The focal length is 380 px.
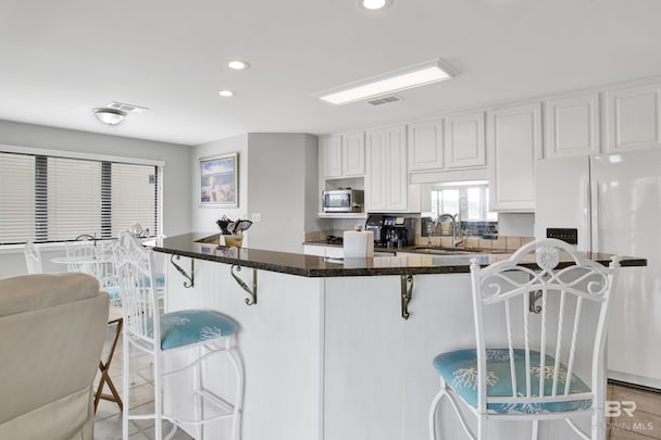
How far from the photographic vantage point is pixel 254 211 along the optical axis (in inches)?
192

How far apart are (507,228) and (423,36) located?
2.35 m

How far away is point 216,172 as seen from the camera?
5.42 m

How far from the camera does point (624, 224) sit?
2775 millimetres

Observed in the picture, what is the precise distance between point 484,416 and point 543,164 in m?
2.55

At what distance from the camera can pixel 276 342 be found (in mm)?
1623

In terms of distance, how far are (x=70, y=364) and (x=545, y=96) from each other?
12.3 ft

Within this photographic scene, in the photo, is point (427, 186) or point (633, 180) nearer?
point (633, 180)

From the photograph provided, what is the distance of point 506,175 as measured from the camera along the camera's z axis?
353cm

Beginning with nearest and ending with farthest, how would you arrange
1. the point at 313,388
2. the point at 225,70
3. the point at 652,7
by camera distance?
the point at 313,388, the point at 652,7, the point at 225,70

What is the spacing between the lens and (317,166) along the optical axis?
16.7 feet

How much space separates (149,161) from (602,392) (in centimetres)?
561

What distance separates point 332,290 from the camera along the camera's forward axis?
4.71 ft

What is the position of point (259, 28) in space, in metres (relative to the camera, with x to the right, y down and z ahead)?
(-0.40, -1.07, 2.12)

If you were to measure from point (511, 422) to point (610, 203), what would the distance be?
205cm

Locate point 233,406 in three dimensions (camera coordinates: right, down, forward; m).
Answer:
(-0.48, 0.92, 1.88)

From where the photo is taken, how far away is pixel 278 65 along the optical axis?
2658 millimetres

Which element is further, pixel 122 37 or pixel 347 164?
pixel 347 164

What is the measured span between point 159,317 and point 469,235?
3351mm

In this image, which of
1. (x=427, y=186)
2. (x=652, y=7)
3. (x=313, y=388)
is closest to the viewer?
(x=313, y=388)

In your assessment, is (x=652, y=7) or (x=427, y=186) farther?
(x=427, y=186)

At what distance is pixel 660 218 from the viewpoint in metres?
2.65

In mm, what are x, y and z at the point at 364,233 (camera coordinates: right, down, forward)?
(153, 58, 1716)
